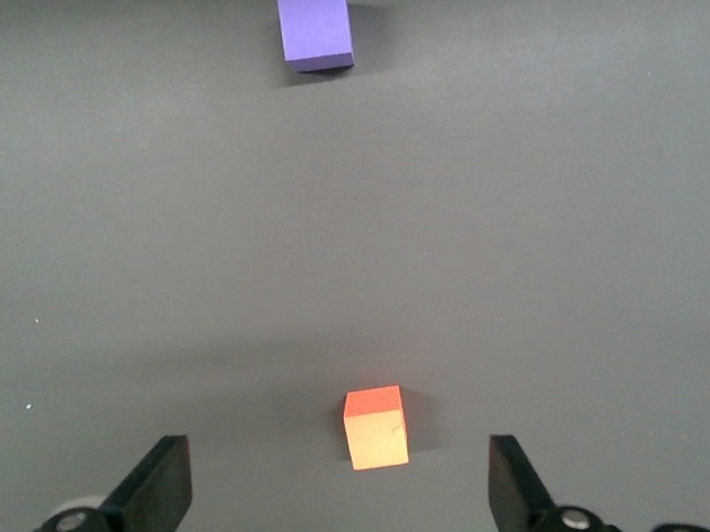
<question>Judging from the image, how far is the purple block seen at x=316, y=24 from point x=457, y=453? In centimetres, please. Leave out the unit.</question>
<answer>49.2</answer>
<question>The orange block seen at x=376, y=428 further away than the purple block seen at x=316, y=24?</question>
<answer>yes</answer>
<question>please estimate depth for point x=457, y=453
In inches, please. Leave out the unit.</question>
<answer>23.7</answer>
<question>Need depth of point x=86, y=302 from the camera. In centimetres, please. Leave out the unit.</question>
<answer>58.9</answer>
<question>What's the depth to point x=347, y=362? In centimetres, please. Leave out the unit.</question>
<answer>58.8</answer>
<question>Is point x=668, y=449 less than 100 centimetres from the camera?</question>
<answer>yes</answer>
